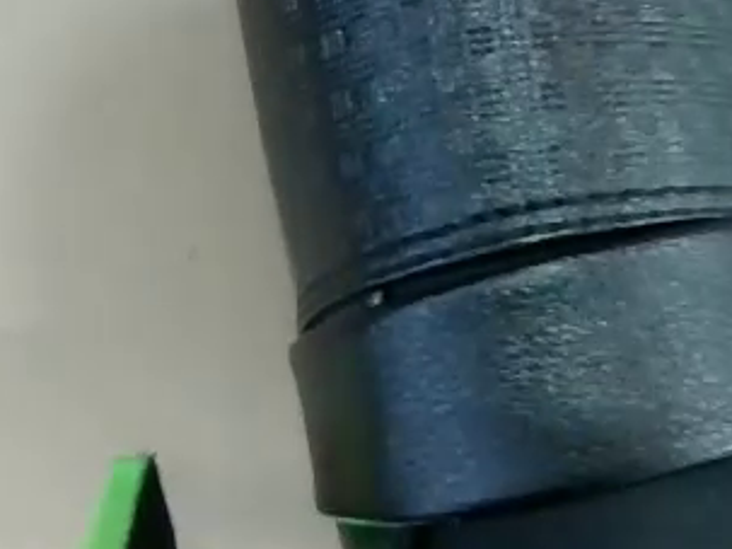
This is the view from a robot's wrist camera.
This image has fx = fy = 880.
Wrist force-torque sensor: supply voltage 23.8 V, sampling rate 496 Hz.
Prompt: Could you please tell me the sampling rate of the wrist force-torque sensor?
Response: The sampling rate is 496 Hz.

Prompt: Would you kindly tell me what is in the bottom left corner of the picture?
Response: A green and black gripper fingertip, it appears

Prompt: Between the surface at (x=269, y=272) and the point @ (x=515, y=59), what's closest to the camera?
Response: point @ (x=515, y=59)

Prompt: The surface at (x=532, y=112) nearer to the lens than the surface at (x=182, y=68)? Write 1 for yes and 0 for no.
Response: 1

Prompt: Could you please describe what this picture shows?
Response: It is a blurry close-up of a dark, shiny, textured object with a narrow gap across it, against a plain pale background, with a bright green tip at the lower left.

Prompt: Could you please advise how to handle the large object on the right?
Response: Grip it gently, avoiding scratches

